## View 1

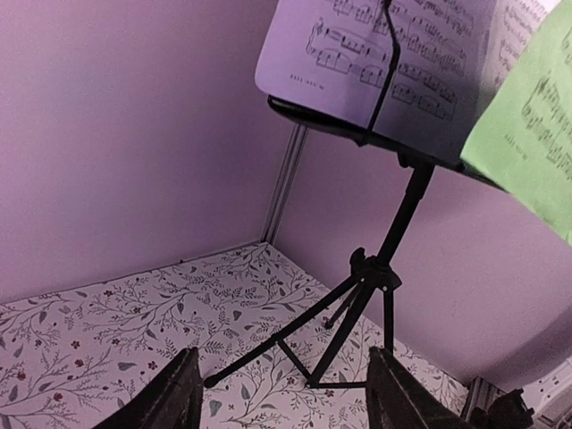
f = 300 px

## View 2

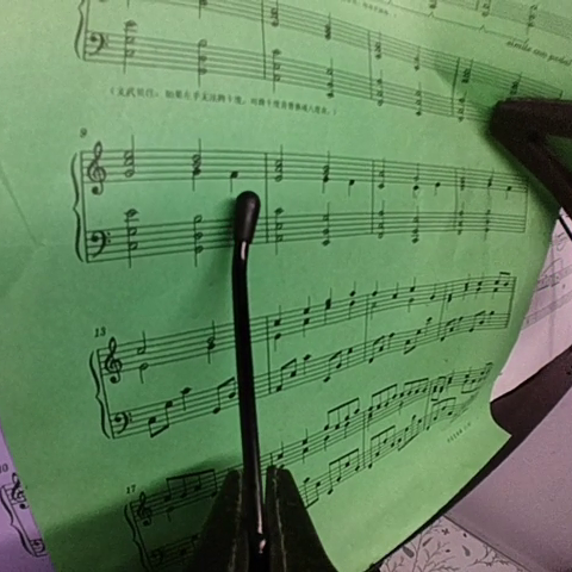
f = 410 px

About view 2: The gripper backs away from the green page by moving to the right.
